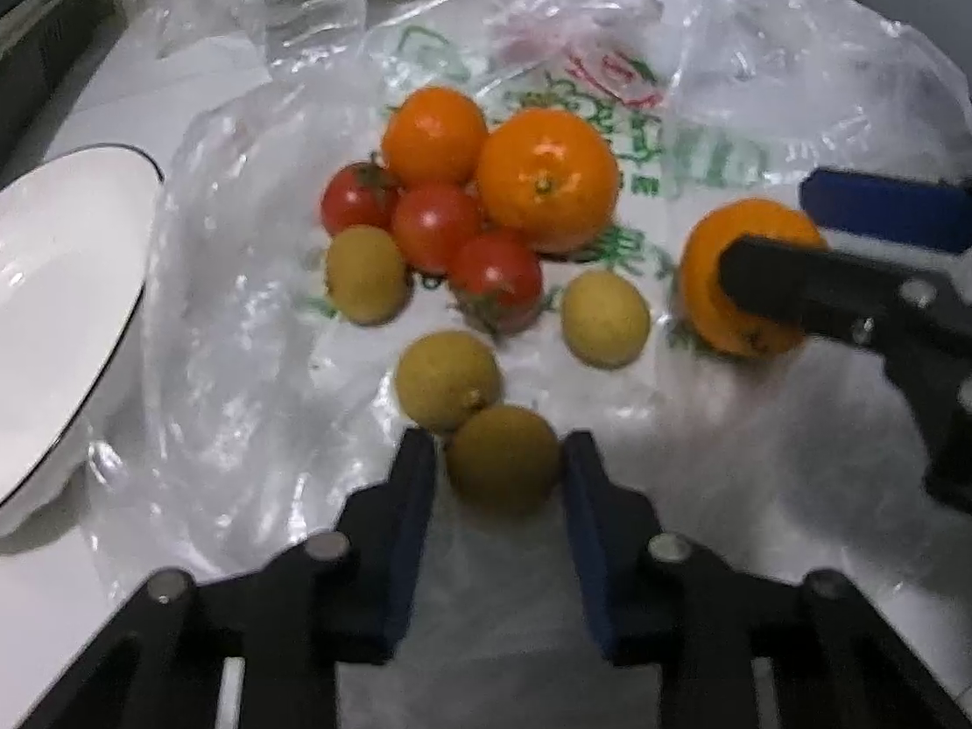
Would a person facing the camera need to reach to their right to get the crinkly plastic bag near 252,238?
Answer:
yes
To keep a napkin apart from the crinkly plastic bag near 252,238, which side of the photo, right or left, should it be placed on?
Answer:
right
